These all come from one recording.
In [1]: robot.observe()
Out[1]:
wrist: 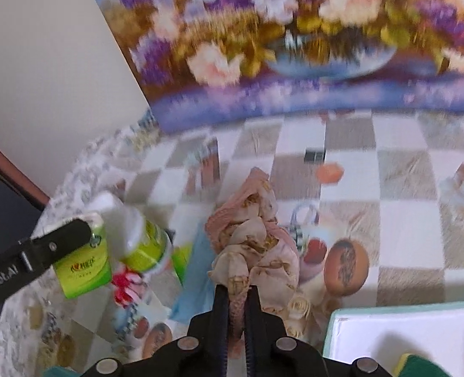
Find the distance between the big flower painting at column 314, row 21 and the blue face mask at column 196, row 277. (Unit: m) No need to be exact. The distance is about 0.31 metres.
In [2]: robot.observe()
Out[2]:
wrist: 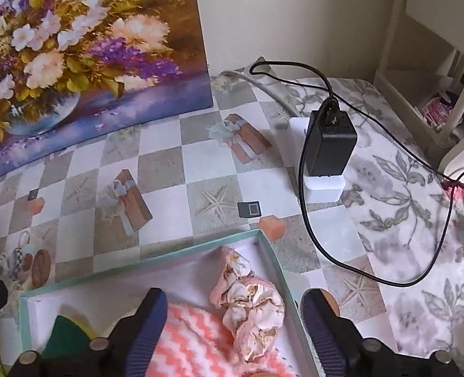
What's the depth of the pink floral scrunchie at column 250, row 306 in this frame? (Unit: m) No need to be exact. 0.20 metres, roughly.
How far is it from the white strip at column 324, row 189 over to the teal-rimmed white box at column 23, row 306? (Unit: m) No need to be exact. That's roughly 0.38 metres.
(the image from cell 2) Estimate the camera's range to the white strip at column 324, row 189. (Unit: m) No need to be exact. About 0.28 metres.
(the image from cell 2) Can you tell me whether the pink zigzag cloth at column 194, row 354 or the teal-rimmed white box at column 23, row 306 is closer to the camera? Going with the pink zigzag cloth.
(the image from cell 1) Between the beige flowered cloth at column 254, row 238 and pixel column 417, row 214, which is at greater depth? Farther: pixel column 417, row 214
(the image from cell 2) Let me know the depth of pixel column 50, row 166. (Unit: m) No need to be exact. I'd estimate 0.37 metres.
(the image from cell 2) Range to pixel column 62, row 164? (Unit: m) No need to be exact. I'd say 0.36 metres.
